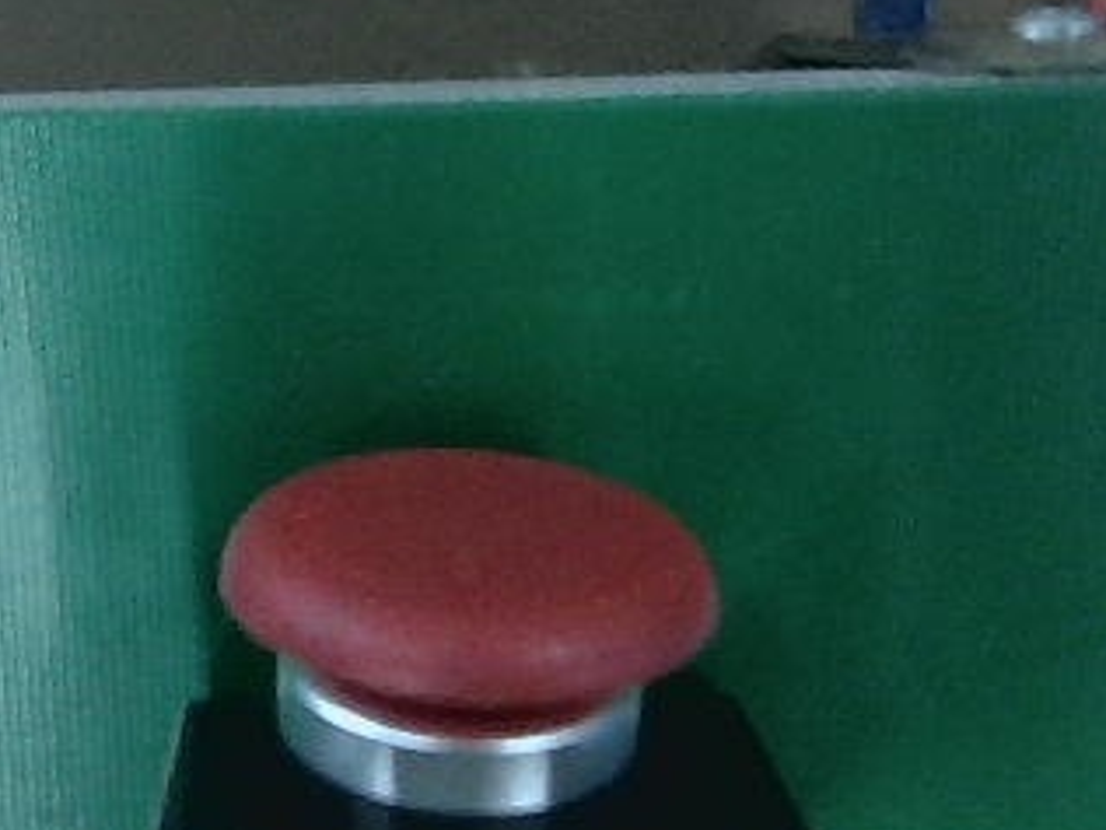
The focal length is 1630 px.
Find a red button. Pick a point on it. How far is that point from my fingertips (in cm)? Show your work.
Where the fingertips would meet: at (459, 796), depth ≈ 16.0 cm
Red button: at (467, 593), depth ≈ 13.1 cm
Forward = object depth − fingertip depth = 13.1 − 16.0 = -2.9 cm
Right of the fingertips ≈ -0.1 cm
Down from the fingertips ≈ -2.7 cm
Distance = √(forward² + right² + down²) = √((-2.9)² + (-0.1)² + (-2.7)²) = 4.0 cm
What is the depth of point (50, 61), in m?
0.217
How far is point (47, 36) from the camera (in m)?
0.217
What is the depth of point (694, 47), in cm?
21.5
